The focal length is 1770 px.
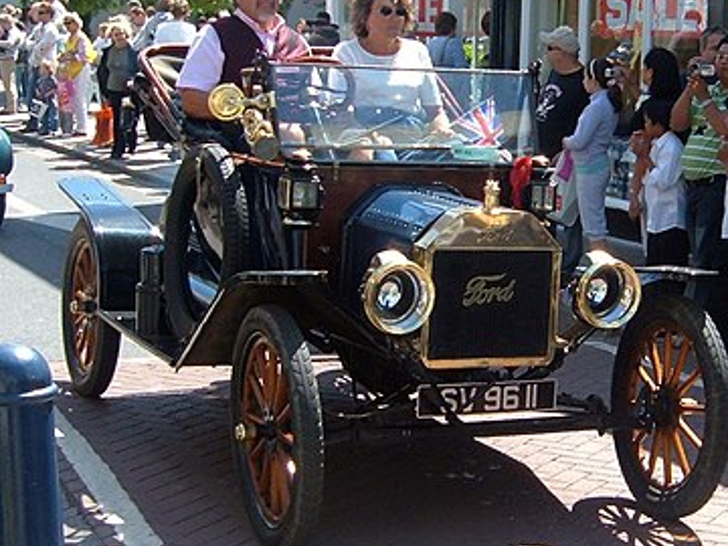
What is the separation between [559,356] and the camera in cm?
672

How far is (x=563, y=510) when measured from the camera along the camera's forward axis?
7074 millimetres

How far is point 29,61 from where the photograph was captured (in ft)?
93.6

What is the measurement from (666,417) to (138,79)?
3652 mm

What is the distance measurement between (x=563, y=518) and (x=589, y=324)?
0.82 meters

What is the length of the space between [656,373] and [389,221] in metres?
1.21

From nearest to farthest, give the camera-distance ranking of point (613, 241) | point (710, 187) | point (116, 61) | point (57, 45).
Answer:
point (710, 187), point (613, 241), point (116, 61), point (57, 45)

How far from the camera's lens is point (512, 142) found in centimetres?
766

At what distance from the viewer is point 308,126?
23.8ft

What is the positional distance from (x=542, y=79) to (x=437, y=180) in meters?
6.90

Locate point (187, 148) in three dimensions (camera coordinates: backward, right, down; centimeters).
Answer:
(-815, -79, -56)

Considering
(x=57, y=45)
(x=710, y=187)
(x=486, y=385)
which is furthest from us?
(x=57, y=45)

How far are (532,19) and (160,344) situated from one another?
10.8m

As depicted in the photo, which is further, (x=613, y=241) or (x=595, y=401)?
(x=613, y=241)

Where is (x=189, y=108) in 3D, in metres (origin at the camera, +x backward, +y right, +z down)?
(-8.08, -0.78, -0.74)

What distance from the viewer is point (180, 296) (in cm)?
791

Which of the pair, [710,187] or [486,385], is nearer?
[486,385]

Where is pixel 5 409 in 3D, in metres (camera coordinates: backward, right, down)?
(-3.77, -0.74, 0.28)

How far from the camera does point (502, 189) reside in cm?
742

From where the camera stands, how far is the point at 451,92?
24.9ft

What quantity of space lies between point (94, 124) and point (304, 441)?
69.8 ft

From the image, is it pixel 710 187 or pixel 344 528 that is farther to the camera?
pixel 710 187

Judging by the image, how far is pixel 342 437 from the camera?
6.96 metres
